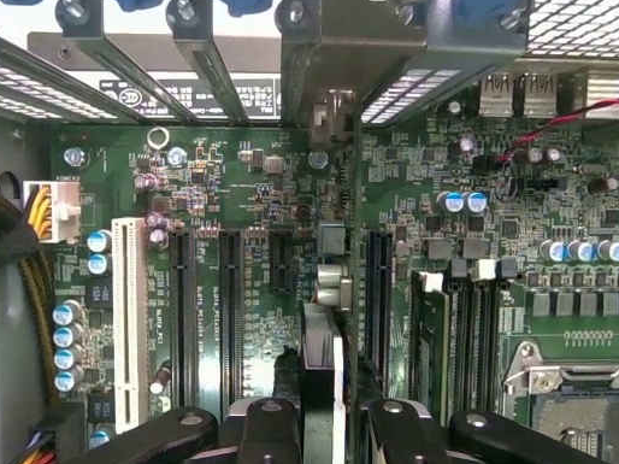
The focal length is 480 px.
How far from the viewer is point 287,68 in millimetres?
109

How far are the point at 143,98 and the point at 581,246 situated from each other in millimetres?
185

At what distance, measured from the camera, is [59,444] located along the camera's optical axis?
0.588ft

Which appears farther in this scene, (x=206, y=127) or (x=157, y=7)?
(x=206, y=127)

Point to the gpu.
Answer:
(324,400)

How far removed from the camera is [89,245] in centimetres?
18.9

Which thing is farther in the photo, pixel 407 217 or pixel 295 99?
pixel 407 217

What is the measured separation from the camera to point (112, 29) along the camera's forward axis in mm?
88

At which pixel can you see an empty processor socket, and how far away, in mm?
(593, 393), 211 mm

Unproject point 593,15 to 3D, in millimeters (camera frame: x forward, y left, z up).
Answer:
(121, -73, 56)

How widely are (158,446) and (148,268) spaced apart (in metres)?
0.118

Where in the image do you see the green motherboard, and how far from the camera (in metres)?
(277,193), 0.198 metres

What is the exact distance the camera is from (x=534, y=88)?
18.4 cm

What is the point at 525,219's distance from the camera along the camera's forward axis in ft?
0.671

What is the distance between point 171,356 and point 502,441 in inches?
5.67

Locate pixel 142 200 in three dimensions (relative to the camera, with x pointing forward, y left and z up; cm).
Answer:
(19.5, 6.9, 1.3)

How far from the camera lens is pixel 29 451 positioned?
0.559ft

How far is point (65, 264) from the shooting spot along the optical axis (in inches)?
7.63

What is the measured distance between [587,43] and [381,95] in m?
0.071

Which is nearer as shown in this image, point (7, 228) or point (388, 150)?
point (7, 228)
